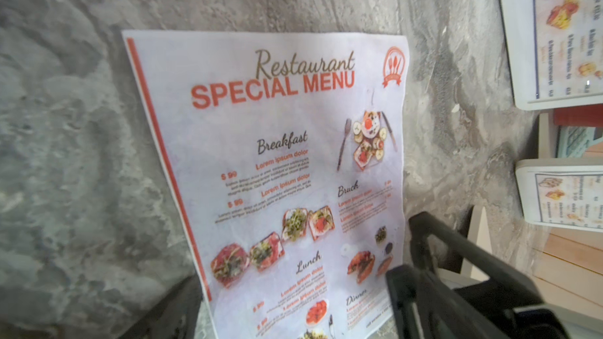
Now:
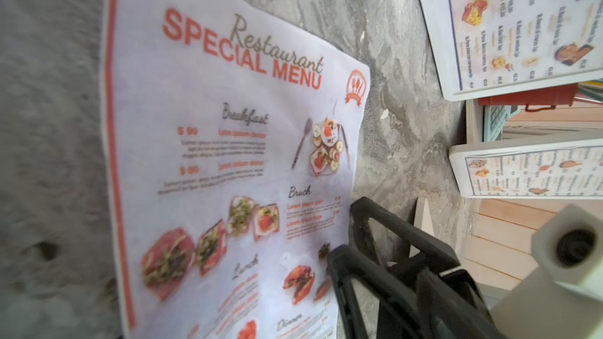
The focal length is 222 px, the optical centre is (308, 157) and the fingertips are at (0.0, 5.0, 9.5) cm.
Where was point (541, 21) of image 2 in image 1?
out of view
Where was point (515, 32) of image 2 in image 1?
out of view
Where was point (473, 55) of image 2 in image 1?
[557, 61]
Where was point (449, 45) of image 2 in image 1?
[529, 50]
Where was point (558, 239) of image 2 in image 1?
out of view
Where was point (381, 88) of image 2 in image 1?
[455, 82]
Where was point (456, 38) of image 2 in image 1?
[538, 42]
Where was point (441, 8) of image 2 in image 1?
[524, 11]
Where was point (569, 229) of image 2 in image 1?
out of view
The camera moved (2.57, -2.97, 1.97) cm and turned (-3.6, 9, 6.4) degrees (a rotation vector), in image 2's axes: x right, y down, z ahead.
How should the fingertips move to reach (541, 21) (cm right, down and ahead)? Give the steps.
Same point in image 1: out of view, so can't triangulate
Depth by eye: about 17.4 cm
Right of the camera: about 18.4 cm
Down from the camera: about -10.1 cm
From the fingertips = (right, down, depth) - fingertips = (18.4, -10.1, 17.4) - (0.0, 5.0, 9.5) = (18.4, -15.1, 7.9) cm
Is that point where the fingertips would close? no
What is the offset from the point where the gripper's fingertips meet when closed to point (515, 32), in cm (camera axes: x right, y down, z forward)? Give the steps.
Same point in image 1: out of view, so can't triangulate
Depth by eye: about 18.6 cm
Right of the camera: about 17.5 cm
Down from the camera: about -9.9 cm
From the fingertips = (right, down, depth) - fingertips = (17.5, -9.9, 18.6) - (0.0, 5.0, 9.5) = (17.5, -14.9, 9.1) cm
Is that point where the fingertips would close? no
